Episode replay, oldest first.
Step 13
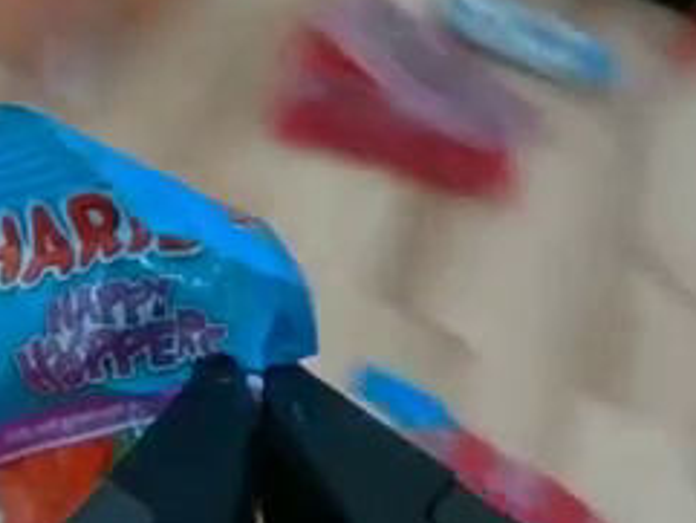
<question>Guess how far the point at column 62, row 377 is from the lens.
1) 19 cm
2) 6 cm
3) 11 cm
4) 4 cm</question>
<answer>3) 11 cm</answer>
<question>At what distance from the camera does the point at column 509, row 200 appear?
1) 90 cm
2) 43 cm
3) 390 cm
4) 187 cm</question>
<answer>2) 43 cm</answer>
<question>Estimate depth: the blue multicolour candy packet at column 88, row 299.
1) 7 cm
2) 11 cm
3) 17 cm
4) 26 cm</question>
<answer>2) 11 cm</answer>
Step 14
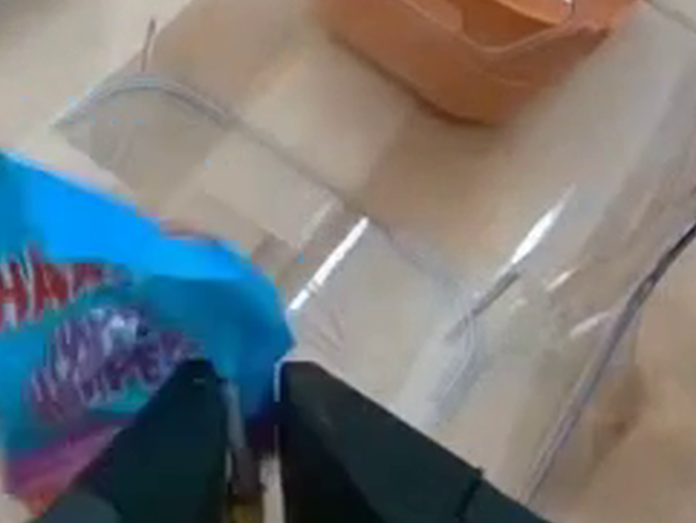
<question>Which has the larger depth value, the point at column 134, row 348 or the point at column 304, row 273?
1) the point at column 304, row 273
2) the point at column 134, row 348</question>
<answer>1) the point at column 304, row 273</answer>
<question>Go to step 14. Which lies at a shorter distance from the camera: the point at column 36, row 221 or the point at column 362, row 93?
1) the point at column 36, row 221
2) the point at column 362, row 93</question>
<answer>1) the point at column 36, row 221</answer>
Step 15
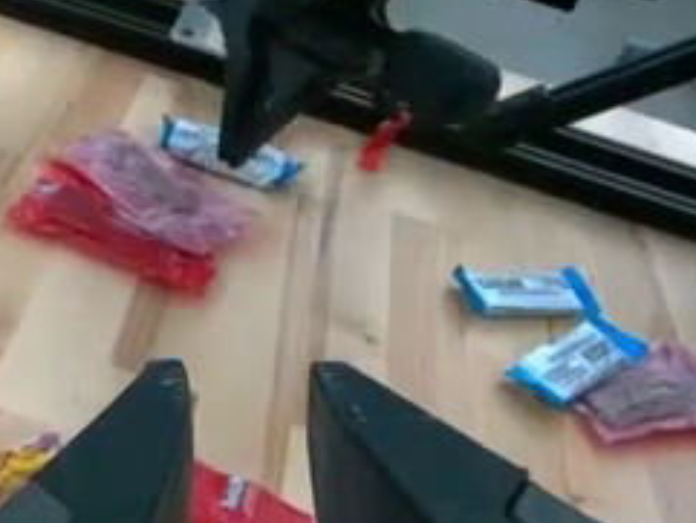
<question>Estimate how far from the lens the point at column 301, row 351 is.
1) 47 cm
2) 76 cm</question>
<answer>1) 47 cm</answer>
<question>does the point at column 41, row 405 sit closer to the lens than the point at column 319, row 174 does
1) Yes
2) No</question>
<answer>1) Yes</answer>
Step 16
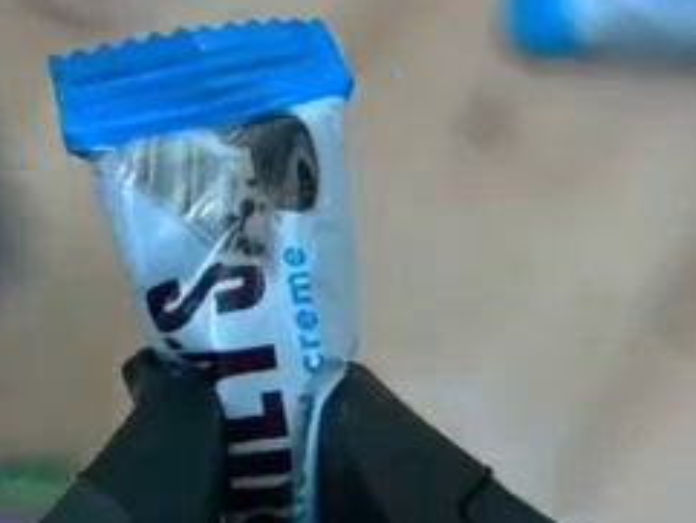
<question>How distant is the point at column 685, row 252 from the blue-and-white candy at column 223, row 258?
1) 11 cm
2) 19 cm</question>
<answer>2) 19 cm</answer>
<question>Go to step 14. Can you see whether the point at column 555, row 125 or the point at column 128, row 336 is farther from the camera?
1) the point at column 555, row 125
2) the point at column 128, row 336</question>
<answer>1) the point at column 555, row 125</answer>
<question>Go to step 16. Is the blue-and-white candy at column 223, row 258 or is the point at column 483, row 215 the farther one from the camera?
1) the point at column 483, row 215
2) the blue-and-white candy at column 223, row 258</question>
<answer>1) the point at column 483, row 215</answer>
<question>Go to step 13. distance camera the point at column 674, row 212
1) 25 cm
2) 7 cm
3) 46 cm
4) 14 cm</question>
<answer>3) 46 cm</answer>
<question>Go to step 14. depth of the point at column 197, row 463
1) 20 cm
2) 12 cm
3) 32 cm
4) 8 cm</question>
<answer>4) 8 cm</answer>
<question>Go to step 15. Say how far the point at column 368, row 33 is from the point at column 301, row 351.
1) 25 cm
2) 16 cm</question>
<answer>2) 16 cm</answer>
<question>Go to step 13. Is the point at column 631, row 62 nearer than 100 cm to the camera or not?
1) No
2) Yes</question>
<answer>2) Yes</answer>
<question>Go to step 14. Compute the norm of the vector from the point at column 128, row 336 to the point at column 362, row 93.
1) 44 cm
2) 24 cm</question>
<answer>2) 24 cm</answer>
